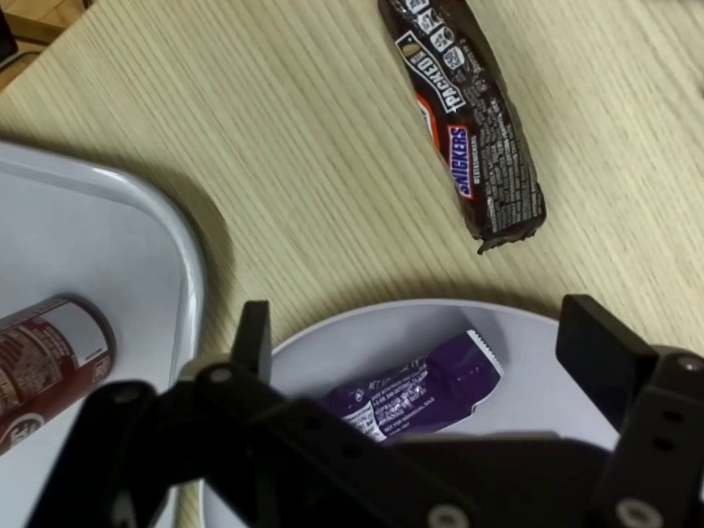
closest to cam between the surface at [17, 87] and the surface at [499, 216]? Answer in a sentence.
The closer one is the surface at [499, 216].
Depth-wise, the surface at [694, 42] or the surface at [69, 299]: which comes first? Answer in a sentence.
The surface at [694, 42] is nearer.
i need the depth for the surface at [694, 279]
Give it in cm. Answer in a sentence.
I'd say 23.4cm.
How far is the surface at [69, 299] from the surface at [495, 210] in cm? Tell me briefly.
Roughly 23.0cm.
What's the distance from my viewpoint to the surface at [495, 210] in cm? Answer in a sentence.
Its depth is about 21.1cm.
